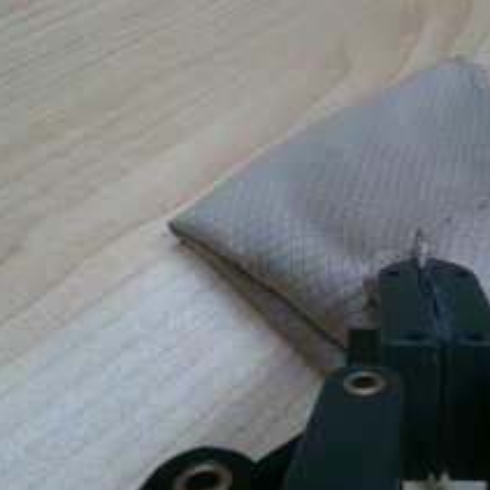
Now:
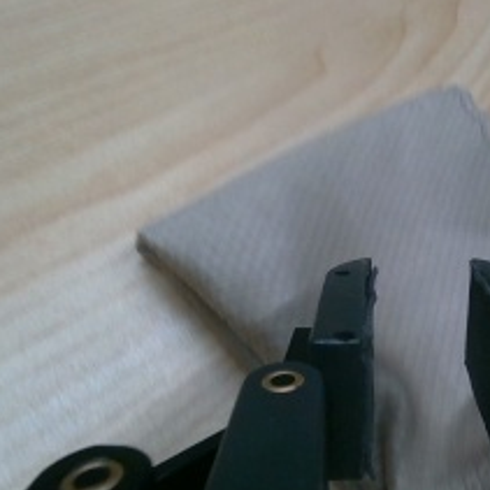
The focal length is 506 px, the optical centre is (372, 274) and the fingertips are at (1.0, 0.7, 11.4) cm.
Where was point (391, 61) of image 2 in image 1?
[413, 52]
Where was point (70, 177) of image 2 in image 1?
[127, 197]
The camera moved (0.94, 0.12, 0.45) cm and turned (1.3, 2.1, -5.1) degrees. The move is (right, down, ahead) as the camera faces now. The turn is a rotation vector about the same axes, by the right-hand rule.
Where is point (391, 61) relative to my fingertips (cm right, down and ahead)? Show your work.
Same point in image 1: (413, 52)
Lens distortion: small
Without the rotation = (413, 52) rotated by (-1.3, -2.1, 5.1) degrees = (413, 70)
Shift in x = 413 - 391 = 22 px
Pixels from centre = 413 - 372 = 41 px
Depth = (focal length · move right - pixels from centre · move ahead) / shift = (506 · 0.94 - 41 · 0.45) / 22 = (475.64 - 18.45) / 22 = 457.19 / 22 = 20.8 cm
Right of the camera = (x - centre x) · depth / focal length = (391 - 372) · 20.8 / 506 = 0.8 cm
Down from the camera = (y - centre y) · depth / focal length = (61 - 274) · 20.8 / 506 = -8.8 cm
From the fingertips = (right, down, depth) - fingertips = (0.8, -8.8, 20.8) - (1.0, 0.7, 11.4) = (-0.2, -9.5, 9.4) cm
Between the fingers? no
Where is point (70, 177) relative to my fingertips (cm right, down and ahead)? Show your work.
Same point in image 1: (127, 197)
Lens distortion: small
Without the rotation = (127, 197) rotated by (-1.3, -2.1, 5.1) degrees = (112, 185)
Shift in x = 112 - 70 = 42 px
Pixels from centre = 112 - 372 = -260 px
Depth = (focal length · move right - pixels from centre · move ahead) / shift = (506 · 0.94 - (-260) · 0.45) / 42 = (475.64 - (-117)) / 42 = 592.64 / 42 = 14.1 cm
Right of the camera = (x - centre x) · depth / focal length = (70 - 372) · 14.1 / 506 = -8.4 cm
Down from the camera = (y - centre y) · depth / focal length = (177 - 274) · 14.1 / 506 = -2.7 cm
From the fingertips = (right, down, depth) - fingertips = (-8.4, -2.7, 14.1) - (1.0, 0.7, 11.4) = (-9.4, -3.4, 2.7) cm
Between the fingers? no
